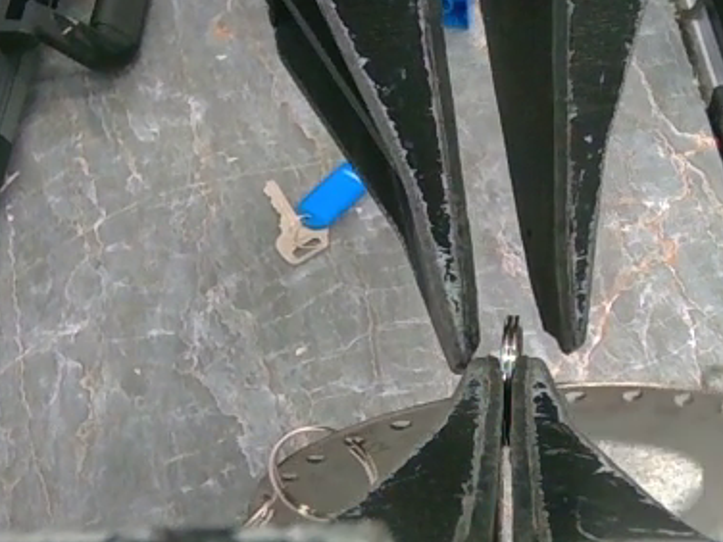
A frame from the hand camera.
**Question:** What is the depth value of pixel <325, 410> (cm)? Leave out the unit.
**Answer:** 38.3

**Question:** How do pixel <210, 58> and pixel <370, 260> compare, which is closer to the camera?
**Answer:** pixel <370, 260>

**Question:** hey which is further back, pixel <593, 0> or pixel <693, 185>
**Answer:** pixel <693, 185>

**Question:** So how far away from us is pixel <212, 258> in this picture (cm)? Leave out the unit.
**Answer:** 43.0

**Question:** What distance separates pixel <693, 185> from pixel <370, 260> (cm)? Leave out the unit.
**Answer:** 17.1

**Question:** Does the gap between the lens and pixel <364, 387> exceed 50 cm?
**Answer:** Nope.

